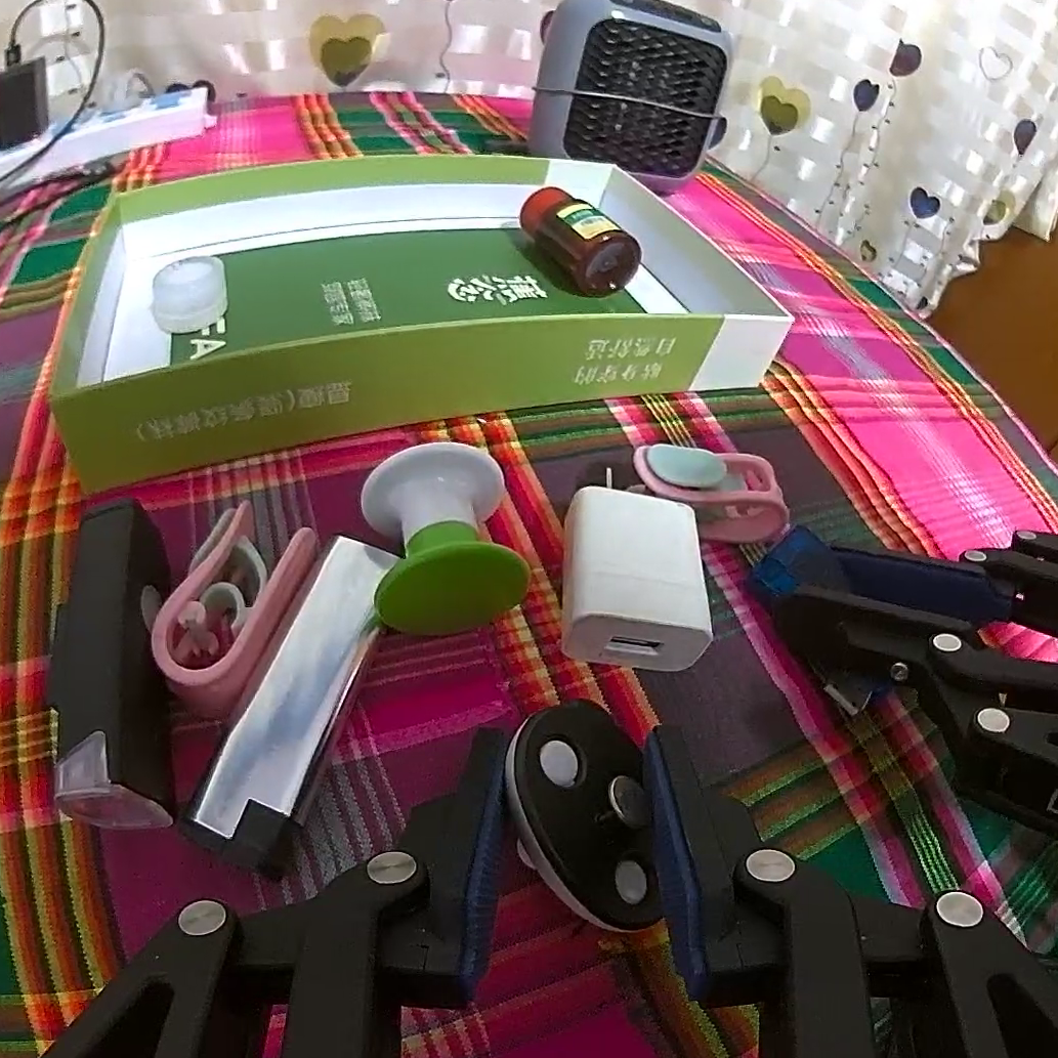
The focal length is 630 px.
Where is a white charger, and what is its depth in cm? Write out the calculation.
Position in the image: (632, 568)
Edges: (635, 668), (640, 494)
Size in pixels = sqrt((640 - 635)**2 + (668 - 494)**2) = 174 px
Physical size ~ 4.3 cm
Depth = focal length * physical size / size in pixels = 630 * 4.3 / 174 = 15.6 cm
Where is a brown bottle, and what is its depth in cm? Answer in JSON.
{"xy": [598, 254], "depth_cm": 22.2}
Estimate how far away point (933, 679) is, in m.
0.119
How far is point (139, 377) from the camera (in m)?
0.118
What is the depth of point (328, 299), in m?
0.202
